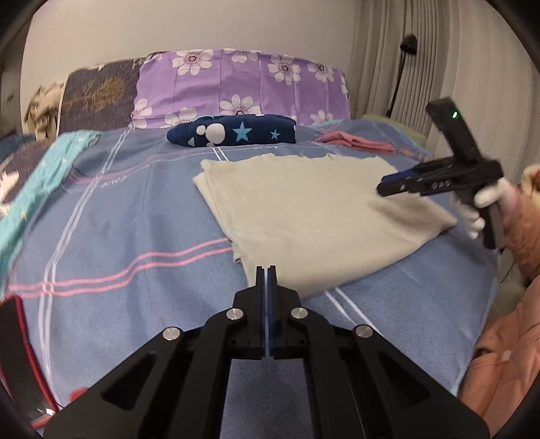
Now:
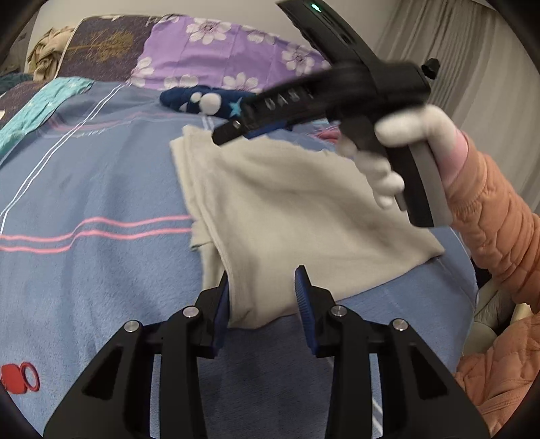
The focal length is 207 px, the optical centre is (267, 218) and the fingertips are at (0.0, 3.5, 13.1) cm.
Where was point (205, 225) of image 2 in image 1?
[242, 242]
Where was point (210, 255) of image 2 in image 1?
[250, 263]
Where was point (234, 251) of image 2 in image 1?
[270, 255]
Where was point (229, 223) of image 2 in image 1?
[261, 236]
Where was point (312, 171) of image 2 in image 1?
[321, 177]
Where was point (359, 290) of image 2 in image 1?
[377, 268]
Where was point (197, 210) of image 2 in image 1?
[233, 231]
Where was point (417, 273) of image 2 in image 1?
[432, 246]
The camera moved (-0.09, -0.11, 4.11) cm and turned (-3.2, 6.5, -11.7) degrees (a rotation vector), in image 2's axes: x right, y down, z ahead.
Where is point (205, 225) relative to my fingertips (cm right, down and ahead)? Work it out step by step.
In image 1: (242, 242)
Lens distortion: too large to triangulate
Estimated depth ≈ 15.9 cm
Right of the camera ≈ -4.9 cm
Down from the camera ≈ 0.6 cm
From the fingertips = (right, down, depth) - fingertips = (-4.9, 0.6, 15.9) - (0.0, 3.5, 13.1) = (-4.9, -2.9, 2.8) cm
Would closing now pinch that exact spot? no
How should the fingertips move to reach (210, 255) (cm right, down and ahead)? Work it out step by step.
In image 1: (250, 263)
Lens distortion: too large to triangulate
Estimated depth ≈ 14.3 cm
Right of the camera ≈ -4.1 cm
Down from the camera ≈ 2.6 cm
From the fingertips = (right, down, depth) - fingertips = (-4.1, 2.6, 14.3) - (0.0, 3.5, 13.1) = (-4.1, -0.9, 1.2) cm
Would closing now pinch that exact spot? maybe
